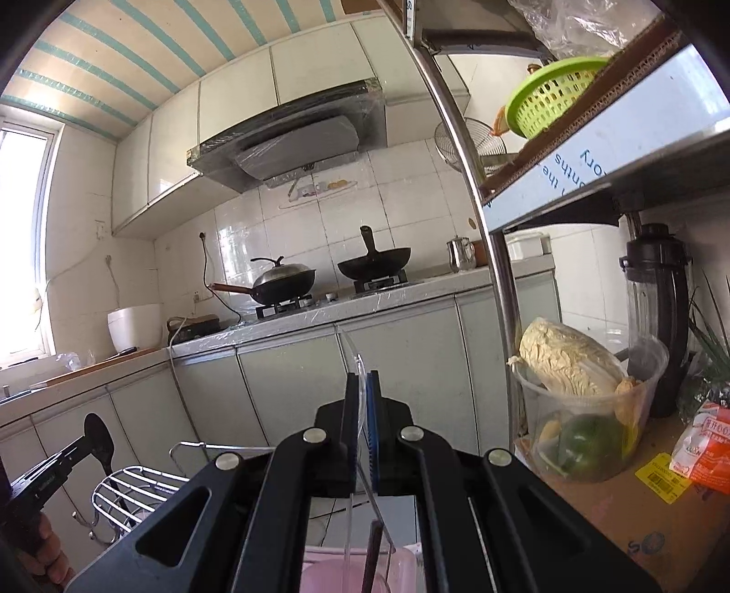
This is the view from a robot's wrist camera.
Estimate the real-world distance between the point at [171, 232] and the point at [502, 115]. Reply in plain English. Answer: The point at [171, 232] and the point at [502, 115] are 195.2 centimetres apart.
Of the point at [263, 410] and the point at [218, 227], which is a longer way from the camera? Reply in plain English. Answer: As for the point at [263, 410] and the point at [218, 227], the farther away is the point at [218, 227].
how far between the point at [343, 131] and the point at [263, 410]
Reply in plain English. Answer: distance from the point at [343, 131] to the point at [263, 410] is roughly 123.6 centimetres
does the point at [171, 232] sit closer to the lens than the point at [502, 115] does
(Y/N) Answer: N
